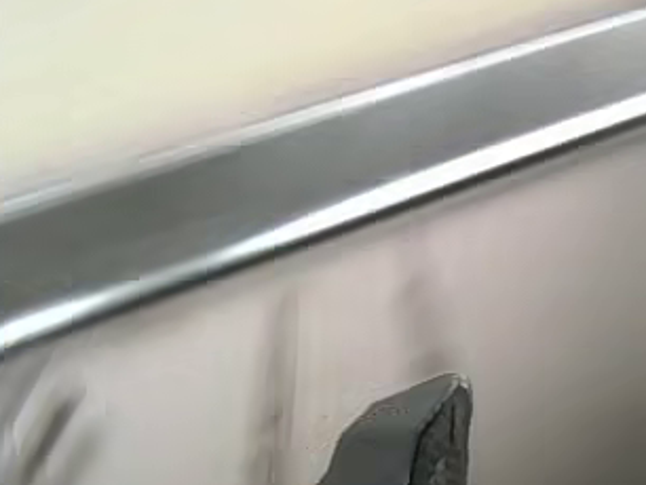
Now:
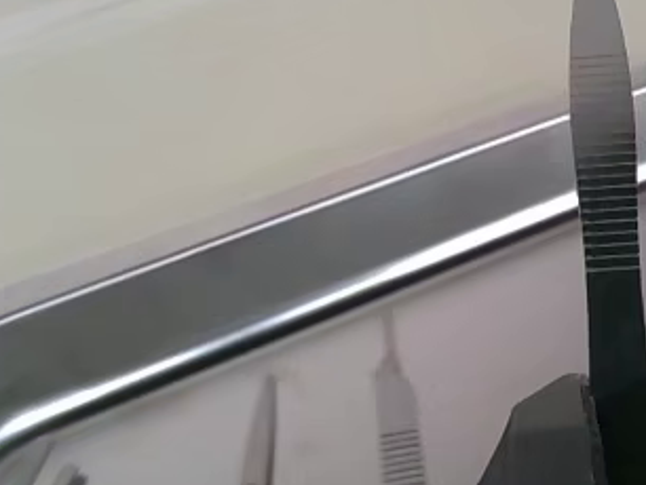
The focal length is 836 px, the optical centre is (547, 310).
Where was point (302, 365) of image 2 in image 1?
[315, 283]
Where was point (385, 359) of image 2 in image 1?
[410, 281]
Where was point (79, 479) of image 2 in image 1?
[68, 406]
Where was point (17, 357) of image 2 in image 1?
out of view
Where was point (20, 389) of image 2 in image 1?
out of view
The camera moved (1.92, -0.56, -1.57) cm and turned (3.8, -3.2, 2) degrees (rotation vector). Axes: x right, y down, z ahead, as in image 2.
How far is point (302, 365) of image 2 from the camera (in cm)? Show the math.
In image 1: (315, 283)
Lens distortion: small
Corrected for the turn = (315, 283) rotated by (-3.8, 3.2, -2) degrees = (365, 346)
Disparity in x = 365 − 302 = 63 px
Pixels from centre = 365 − 547 = -182 px
Depth = (focal length × move right − pixels from centre × move ahead) ÷ disparity = (836 × 1.92 − (-182) × (-1.57)) ÷ 63 = (1605.12 − 285.74) ÷ 63 = 1319.38 ÷ 63 = 20.9 cm
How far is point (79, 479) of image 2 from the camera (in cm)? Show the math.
In image 1: (68, 406)
Lens distortion: too large to triangulate
Estimated depth ≈ 19.1 cm
